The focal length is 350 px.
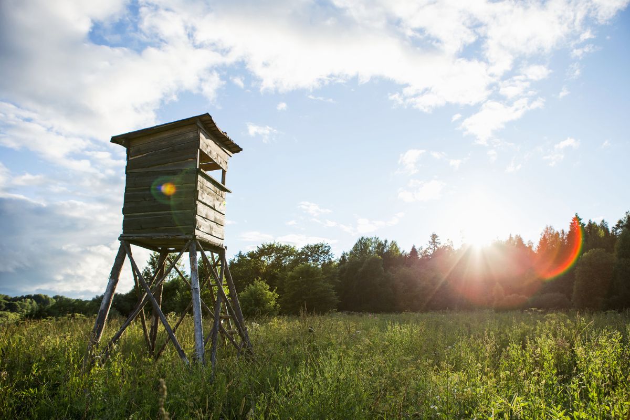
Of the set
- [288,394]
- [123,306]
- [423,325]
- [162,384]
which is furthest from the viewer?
[123,306]

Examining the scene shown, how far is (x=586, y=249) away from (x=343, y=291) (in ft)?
97.8

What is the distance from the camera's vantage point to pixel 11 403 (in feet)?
16.5

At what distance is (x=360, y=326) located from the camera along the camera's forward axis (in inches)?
521

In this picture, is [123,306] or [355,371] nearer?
[355,371]

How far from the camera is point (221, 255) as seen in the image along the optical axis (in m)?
9.81

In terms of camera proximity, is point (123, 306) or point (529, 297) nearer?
point (123, 306)

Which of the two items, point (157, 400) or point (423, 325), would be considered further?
point (423, 325)

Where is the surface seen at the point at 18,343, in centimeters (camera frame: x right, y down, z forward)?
(-621, 279, 740)

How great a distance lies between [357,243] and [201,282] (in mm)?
47093

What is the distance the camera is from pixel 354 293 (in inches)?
1756

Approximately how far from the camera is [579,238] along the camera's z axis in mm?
48281

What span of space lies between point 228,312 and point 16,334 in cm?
480

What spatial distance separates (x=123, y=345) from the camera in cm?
937

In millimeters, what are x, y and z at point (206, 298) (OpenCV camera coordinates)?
(-5740, 4689, 18609)

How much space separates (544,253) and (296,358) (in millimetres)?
54646

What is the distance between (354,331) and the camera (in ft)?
31.5

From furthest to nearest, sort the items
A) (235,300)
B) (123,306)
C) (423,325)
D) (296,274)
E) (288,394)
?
(296,274) > (123,306) > (423,325) > (235,300) > (288,394)

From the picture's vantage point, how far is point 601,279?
25016mm

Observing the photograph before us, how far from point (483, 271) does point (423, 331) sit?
36.1 meters

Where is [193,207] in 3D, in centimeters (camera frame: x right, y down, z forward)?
(-288, -6, 841)

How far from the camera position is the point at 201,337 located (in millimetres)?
7668

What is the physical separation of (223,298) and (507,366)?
674cm
